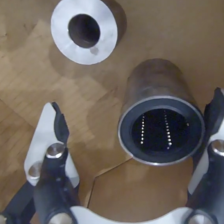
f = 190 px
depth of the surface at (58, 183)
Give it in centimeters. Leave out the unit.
7.9

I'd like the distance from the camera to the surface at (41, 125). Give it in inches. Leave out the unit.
4.2

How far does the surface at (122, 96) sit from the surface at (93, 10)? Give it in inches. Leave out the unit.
3.6

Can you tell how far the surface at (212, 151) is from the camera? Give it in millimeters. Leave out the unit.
77

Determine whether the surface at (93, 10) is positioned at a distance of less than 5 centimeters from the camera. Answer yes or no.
no

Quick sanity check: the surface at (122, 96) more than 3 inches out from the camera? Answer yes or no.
yes

